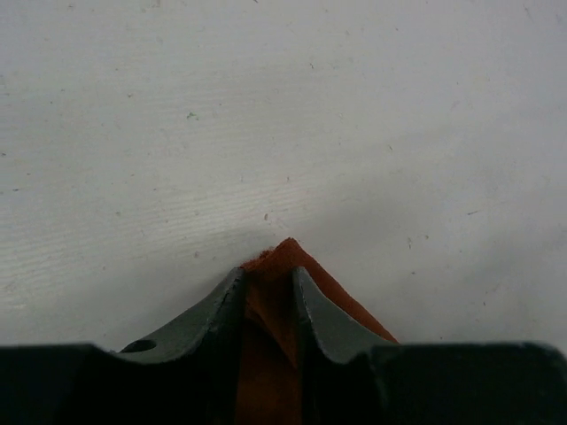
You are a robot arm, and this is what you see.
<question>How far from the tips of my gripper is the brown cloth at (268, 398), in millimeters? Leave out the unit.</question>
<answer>79</answer>
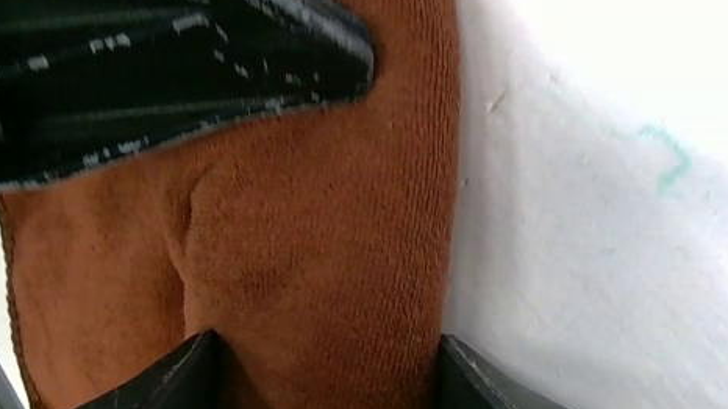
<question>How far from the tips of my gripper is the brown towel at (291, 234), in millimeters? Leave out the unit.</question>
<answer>32</answer>
